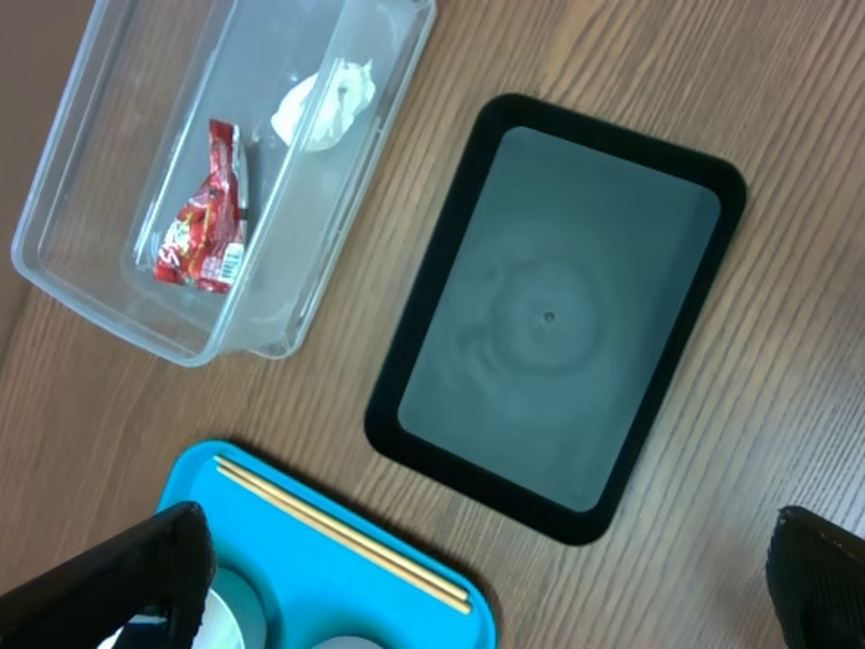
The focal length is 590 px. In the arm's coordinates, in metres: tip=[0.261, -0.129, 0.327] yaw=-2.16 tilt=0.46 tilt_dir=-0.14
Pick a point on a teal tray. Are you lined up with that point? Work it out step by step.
Teal tray: at (334, 595)
Spot straight below the gripper: (587, 365)
Gap right in the image ≈ -0.199 m
Gap up in the image ≈ -0.193 m
Image right, in the arm's axes = (cos(yaw), sin(yaw)) = (cos(-2.16), sin(-2.16)) = (-0.556, -0.831)
Image up, in the arm's axes = (-sin(yaw), cos(yaw)) = (0.831, -0.556)
Move = gap right × image right + gap up × image up = -0.199 × (-0.556, -0.831) + (-0.193) × (0.831, -0.556) = (-0.050, 0.273) m
Target = tip + move = (0.261, -0.129) + (-0.050, 0.273) = (0.211, 0.144) m
Length of the move = √((-0.050)² + 0.273²) = 0.278 m
Lined up (within 0.02 m)? 0.278 ≥ 0.02, so no
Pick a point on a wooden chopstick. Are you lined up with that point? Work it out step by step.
Wooden chopstick: at (341, 532)
Spot straight below the gripper: (587, 365)
Gap right in the image ≈ -0.190 m
Gap up in the image ≈ -0.138 m
Image right, in the arm's axes = (cos(yaw), sin(yaw)) = (cos(-2.16), sin(-2.16)) = (-0.556, -0.831)
Image up, in the arm's axes = (-sin(yaw), cos(yaw)) = (0.831, -0.556)
Move = gap right × image right + gap up × image up = -0.190 × (-0.556, -0.831) + (-0.138) × (0.831, -0.556) = (-0.009, 0.235) m
Target = tip + move = (0.261, -0.129) + (-0.009, 0.235) = (0.252, 0.106) m
Length of the move = √((-0.009)² + 0.235²) = 0.235 m
Lined up (within 0.02 m)? 0.235 ≥ 0.02, so no
